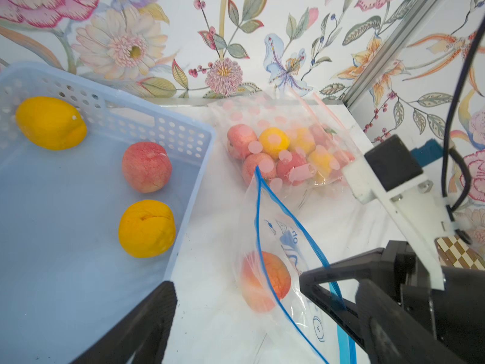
Gripper-frame vertical error to the yellow lemon-shaped fruit near (51, 122)?
=> 1.2 inches up in the wrist view.
Whether the yellow lemon-shaped fruit near (51, 122) is to the gripper's right.
=> Nope.
Distance from the end of the fingers to the orange round fruit near (147, 228), please.
=> It measures 7.8 inches.
Give me the side offset to the pink-red round fruit near (145, 167), measured from the fingertips.
=> Close to 6.4 inches to the left.
Is the pale blue perforated plastic basket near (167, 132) located at the right of the gripper, in this picture?
=> Nope.
Tell me how much farther the gripper must advance to line up with the pale blue perforated plastic basket.
=> 10.0 inches along the approach axis.
Would moving the gripper 11 inches in its pointing direction leave it still before the yellow lemon-shaped fruit near (51, 122)?
=> Nope.
